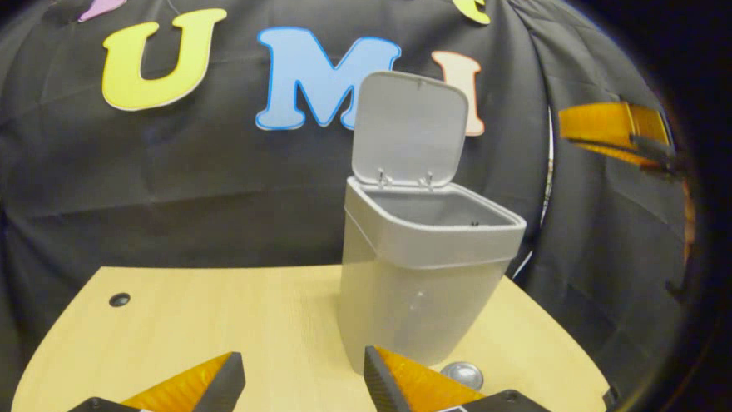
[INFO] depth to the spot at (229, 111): 55.6 centimetres
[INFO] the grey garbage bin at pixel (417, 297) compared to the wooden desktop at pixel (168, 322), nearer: the grey garbage bin
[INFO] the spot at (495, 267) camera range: 32.1 centimetres
